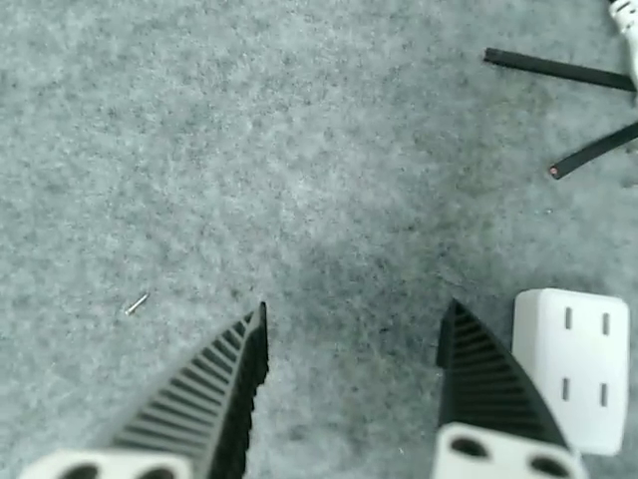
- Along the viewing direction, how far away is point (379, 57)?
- approximately 15.1 centimeters
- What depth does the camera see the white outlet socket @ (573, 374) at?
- approximately 13.7 centimeters
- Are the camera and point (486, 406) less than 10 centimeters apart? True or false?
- true
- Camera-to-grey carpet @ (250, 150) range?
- approximately 14.9 centimeters
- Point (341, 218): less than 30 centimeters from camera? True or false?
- true
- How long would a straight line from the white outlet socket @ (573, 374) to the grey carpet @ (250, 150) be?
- approximately 12.2 centimeters
